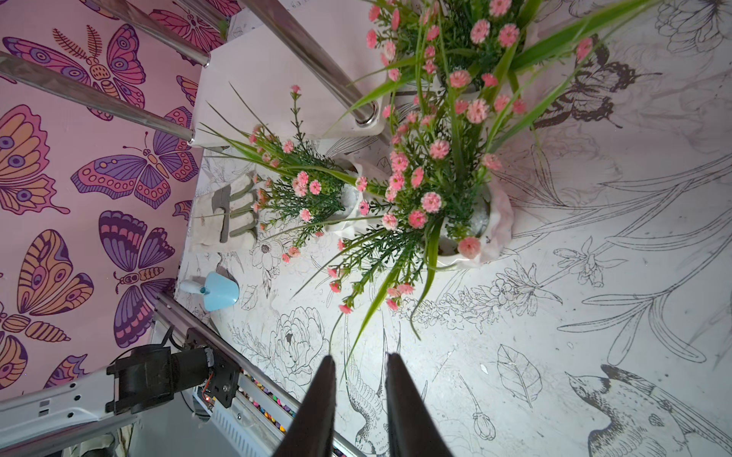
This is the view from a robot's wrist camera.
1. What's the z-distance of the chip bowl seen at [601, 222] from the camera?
not in view
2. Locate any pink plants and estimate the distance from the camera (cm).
[435, 170], 15.3 cm
